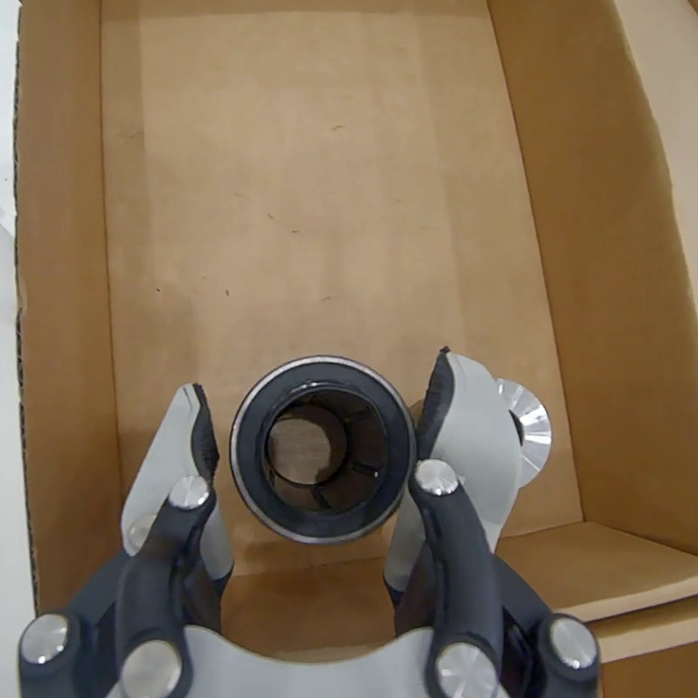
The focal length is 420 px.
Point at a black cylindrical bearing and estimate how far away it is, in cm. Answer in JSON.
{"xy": [320, 445], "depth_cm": 17.1}
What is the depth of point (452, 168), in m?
0.203
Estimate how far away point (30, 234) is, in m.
0.122
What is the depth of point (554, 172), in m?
0.188
